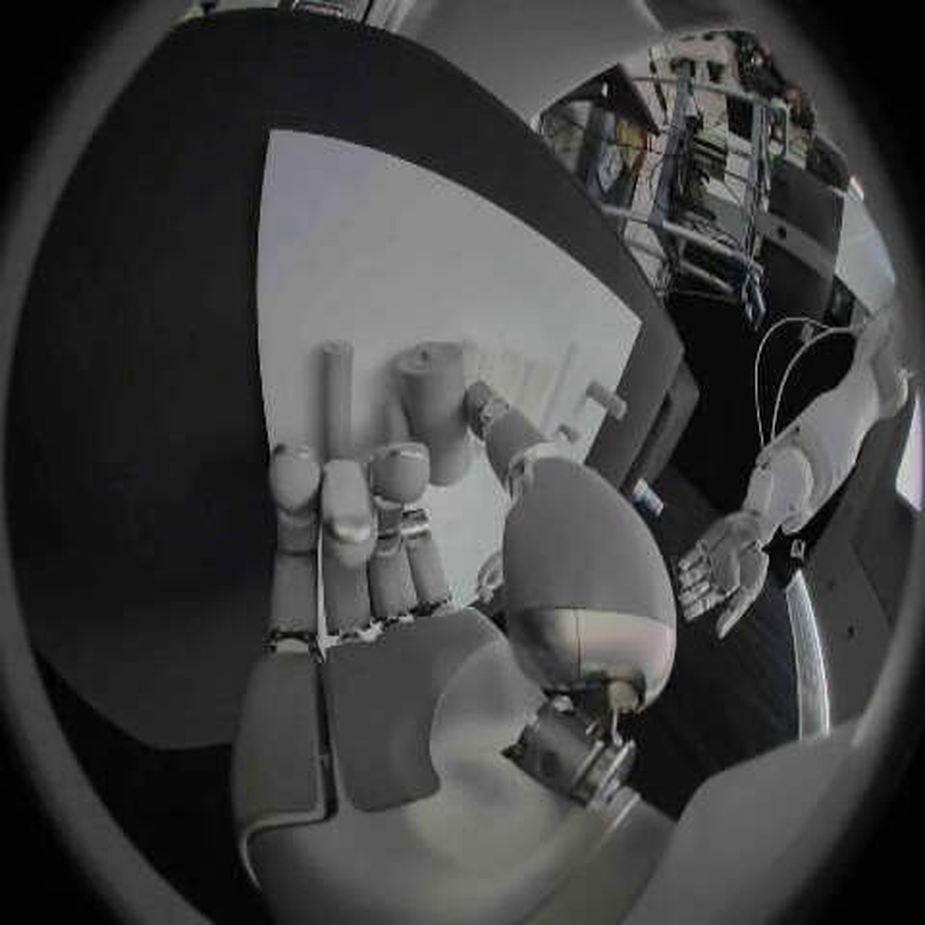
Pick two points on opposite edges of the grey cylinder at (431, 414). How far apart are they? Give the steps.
Real size ~ 2.9 cm
Edge pixels: (407, 417), (462, 411)
Size in pixels = sqrt((462 - 407)**2 + (417 - 411)**2) = 55 px
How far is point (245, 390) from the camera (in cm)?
9.6
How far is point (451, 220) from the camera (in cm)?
10.7
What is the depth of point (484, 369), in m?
0.153
